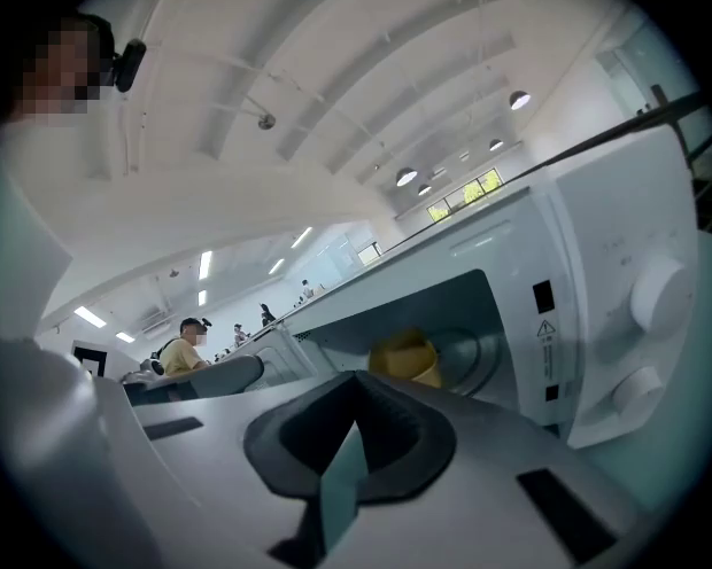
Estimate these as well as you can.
Q1. depth of the surface at (401,176) relative to the surface at (216,243), how much more
Report lengths in feet. Round it. Digits only.
A1. 5

Q2. What's the difference between how far the surface at (396,163) is and how far the yellow container at pixel (408,358) is from the camera in feet? Round it. Digits only.
A2. 14

Q3. Identify the one closer to the camera: the surface at (401,257) or the surface at (284,281).
A3. surface at (401,257)

Q4. What is the true 3D distance from the surface at (284,281) to the yellow container at pixel (408,358) in feet? Round it. Digits only.
A4. 20

Q5. Give me the depth of the surface at (324,169). Report lengths in feet. Round it. Digits only.
A5. 13

